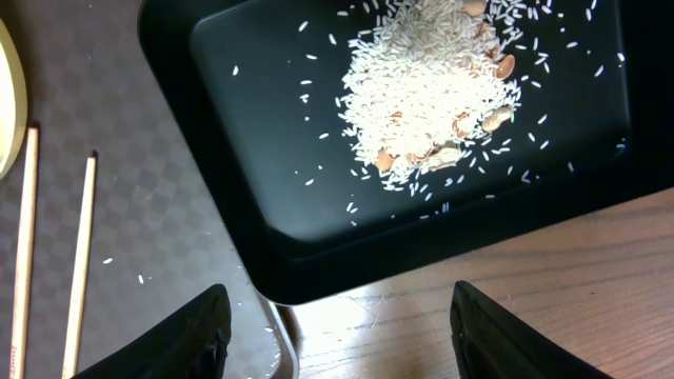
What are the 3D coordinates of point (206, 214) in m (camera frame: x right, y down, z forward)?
(-0.086, 0.018, 0.232)

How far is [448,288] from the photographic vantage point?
0.253 meters

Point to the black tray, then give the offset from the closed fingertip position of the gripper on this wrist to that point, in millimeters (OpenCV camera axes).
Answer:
(263, 158), offset (-45, -54, 127)

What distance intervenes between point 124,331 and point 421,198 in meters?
0.242

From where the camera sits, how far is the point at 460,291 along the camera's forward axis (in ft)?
0.315

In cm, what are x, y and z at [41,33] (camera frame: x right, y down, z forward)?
(-17.3, -9.2, 20.0)

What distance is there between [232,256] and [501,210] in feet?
0.612

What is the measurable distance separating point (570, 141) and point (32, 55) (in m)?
0.341

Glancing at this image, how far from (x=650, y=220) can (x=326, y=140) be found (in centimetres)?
23.8

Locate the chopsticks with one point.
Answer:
(25, 242)

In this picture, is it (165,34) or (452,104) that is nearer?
(165,34)

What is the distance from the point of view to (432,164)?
0.221m

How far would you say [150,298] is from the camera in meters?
0.249

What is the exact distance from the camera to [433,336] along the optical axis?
26.5 cm

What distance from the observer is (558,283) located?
254 millimetres

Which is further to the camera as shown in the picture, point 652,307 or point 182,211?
point 652,307

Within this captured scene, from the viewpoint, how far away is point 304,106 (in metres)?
0.213

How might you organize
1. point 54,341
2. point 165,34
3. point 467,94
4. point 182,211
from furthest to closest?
point 54,341
point 182,211
point 467,94
point 165,34

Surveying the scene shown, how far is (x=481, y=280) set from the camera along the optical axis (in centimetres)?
25.2
